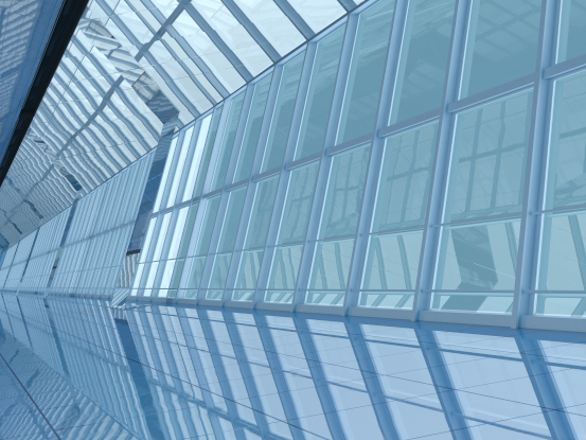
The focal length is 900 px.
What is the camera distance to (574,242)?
40.7 meters

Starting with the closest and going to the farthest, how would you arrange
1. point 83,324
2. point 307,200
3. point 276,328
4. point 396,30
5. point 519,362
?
point 519,362, point 276,328, point 396,30, point 83,324, point 307,200

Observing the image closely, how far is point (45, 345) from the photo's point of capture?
12688 millimetres

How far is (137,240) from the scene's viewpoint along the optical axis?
2280 cm

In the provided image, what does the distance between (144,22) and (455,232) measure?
2596 cm

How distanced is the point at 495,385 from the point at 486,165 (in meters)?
33.4

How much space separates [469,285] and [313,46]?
846 inches

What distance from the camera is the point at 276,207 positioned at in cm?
1607

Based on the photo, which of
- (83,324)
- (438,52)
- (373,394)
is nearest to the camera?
(373,394)

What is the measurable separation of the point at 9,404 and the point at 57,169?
22434 mm

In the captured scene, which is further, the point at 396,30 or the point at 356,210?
the point at 356,210

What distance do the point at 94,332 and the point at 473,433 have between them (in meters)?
10.6

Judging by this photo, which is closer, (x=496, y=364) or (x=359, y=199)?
(x=496, y=364)

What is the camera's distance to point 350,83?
3583cm

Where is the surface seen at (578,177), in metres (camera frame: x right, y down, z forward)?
(12.97, -1.73, 41.45)

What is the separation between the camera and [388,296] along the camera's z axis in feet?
109

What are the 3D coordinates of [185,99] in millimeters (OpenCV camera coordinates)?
(-2371, -2592, 20149)

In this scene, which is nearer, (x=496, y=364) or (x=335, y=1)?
(x=496, y=364)

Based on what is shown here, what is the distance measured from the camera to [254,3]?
11.9 m

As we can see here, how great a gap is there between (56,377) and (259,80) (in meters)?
12.1

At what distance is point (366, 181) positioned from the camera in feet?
40.3

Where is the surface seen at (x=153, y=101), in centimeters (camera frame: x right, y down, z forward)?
(-291, -241, 1908)

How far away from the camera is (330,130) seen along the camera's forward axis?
47.0 ft
